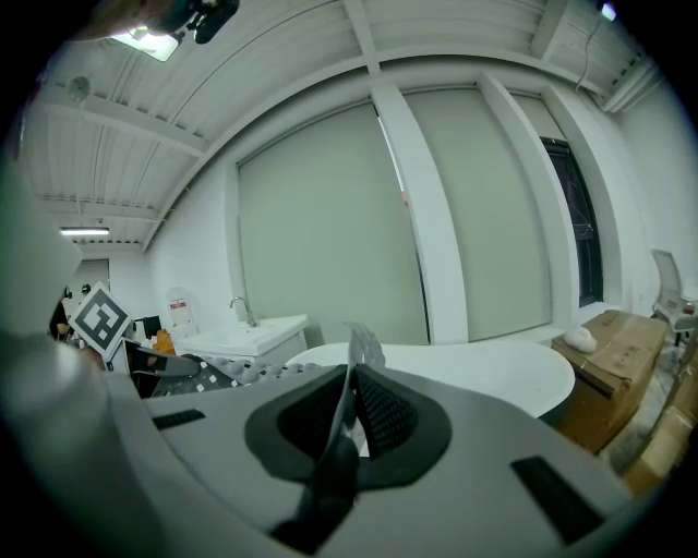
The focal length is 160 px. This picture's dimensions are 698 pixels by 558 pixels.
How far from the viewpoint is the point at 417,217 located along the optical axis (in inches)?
34.95

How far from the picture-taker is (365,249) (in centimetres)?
113.5

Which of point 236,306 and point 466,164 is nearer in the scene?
point 466,164

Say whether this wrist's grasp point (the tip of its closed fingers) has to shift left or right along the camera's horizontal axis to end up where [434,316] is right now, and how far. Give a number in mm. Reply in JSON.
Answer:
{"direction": "right", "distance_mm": 493}

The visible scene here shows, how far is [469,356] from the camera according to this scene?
30.01 inches

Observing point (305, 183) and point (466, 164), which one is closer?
point (466, 164)

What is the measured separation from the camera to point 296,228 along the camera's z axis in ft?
4.104

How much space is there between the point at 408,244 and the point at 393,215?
23.1cm

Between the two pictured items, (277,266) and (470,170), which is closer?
(470,170)

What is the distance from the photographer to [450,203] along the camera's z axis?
0.951 metres

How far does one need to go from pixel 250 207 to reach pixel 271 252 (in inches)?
21.41

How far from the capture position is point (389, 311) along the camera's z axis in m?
1.130

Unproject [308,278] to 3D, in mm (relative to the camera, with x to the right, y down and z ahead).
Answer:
(-346, -32, 1259)

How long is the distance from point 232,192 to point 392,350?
201.4cm

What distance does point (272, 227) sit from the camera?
4.292ft

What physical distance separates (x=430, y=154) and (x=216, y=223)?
1.914 metres

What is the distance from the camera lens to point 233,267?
52.79 inches

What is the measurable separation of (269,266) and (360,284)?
811 millimetres

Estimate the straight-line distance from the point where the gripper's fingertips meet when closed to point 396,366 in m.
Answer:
0.916

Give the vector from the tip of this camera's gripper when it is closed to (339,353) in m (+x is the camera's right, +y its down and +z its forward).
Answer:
(-0.068, 0.370, 0.824)

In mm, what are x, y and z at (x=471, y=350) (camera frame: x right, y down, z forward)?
(684, 389, 782)

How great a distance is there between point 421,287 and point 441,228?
16.00 inches

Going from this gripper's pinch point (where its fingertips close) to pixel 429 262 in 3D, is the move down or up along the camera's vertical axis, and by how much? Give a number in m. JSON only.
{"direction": "up", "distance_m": 0.171}

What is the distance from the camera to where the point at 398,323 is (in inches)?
44.18

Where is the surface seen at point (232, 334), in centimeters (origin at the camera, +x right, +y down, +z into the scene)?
(-91.2, 39.4, 106.5)
